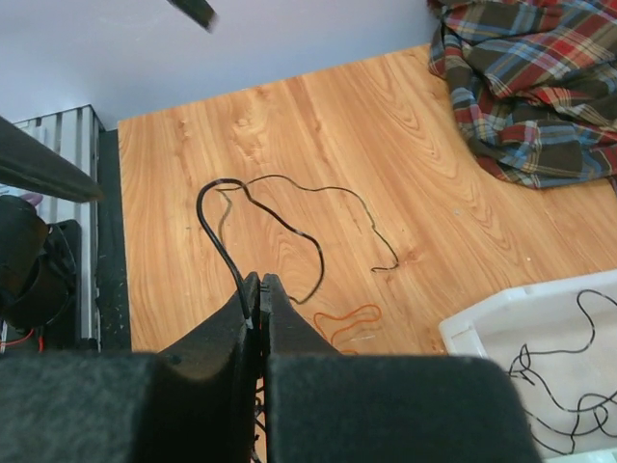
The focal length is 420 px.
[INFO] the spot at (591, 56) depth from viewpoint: 497 millimetres.
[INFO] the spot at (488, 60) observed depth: 519 millimetres.
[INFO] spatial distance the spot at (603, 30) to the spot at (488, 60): 134 millimetres.
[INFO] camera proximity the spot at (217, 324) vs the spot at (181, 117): The spot at (217, 324).
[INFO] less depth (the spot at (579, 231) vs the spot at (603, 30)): The spot at (579, 231).
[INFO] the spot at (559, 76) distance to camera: 490 millimetres.
